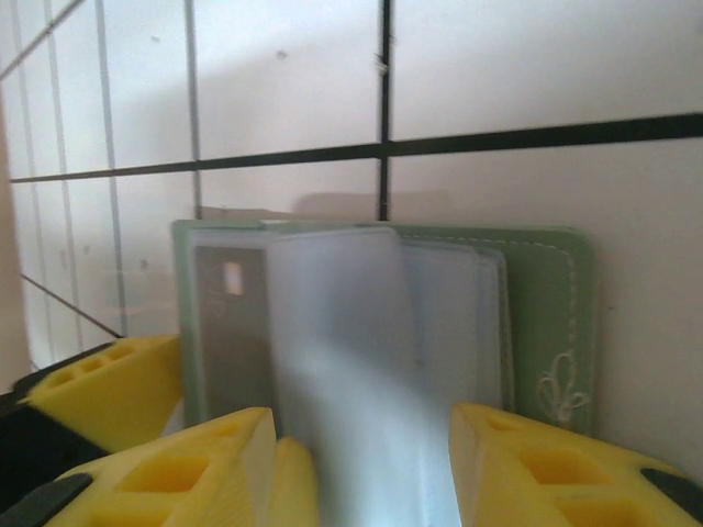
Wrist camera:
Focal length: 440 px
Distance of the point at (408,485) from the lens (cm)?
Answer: 10.8 centimeters
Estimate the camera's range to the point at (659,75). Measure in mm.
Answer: 70 millimeters
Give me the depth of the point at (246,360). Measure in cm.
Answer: 15.0 centimeters
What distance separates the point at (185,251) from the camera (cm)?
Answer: 17.0 centimeters
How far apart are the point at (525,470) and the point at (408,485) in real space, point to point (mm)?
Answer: 53 millimeters
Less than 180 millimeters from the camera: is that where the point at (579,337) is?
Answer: yes
